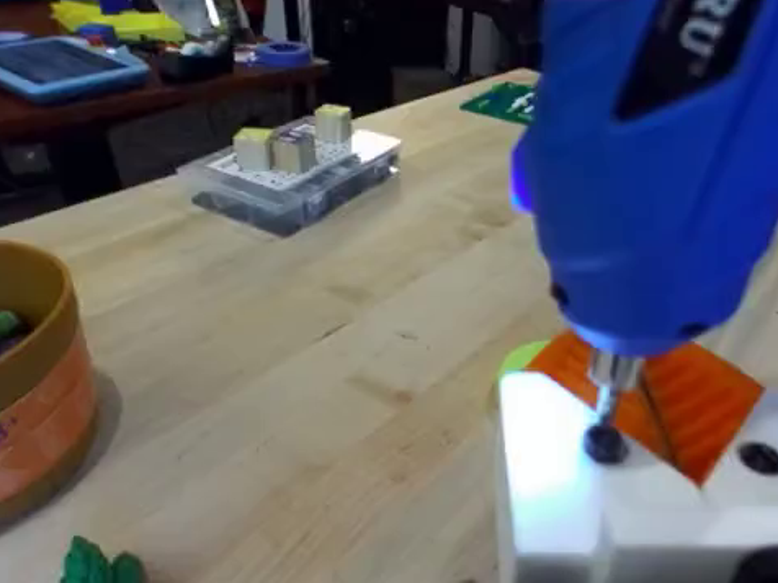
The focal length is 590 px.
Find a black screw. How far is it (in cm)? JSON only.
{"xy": [605, 445], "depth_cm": 9.3}
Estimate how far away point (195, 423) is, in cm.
35.1
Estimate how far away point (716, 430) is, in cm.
10.4
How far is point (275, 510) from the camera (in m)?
0.313
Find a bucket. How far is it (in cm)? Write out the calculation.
Location: (30, 410)
Opposite edges: (26, 245), (26, 513)
Size in pixels = 513 - 245 = 268 px
Physical size ≈ 13.6 cm
Depth = focal length * physical size / size in pixels = 590 * 13.6 / 268 = 29.9 cm
